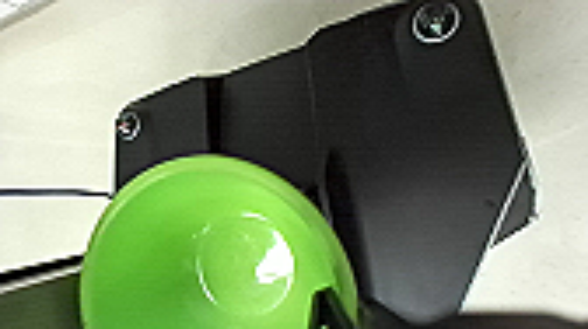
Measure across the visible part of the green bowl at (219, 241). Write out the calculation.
True size ≈ 12.2 cm
Edge pixels: (92, 241), (334, 241)
Apparent size = 334 − 92 = 242 px
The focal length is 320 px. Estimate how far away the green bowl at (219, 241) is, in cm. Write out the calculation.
Distance = focal length × true size / apparent size = 320 × 12.2 / 242 = 16.1 cm
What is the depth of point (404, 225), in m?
0.375
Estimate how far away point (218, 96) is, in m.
0.569
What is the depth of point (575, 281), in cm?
55.3
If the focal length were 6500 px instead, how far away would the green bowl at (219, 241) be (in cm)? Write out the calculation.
Distance = focal length × true size / apparent size = 6500 × 12.2 / 242 = 327.7 cm
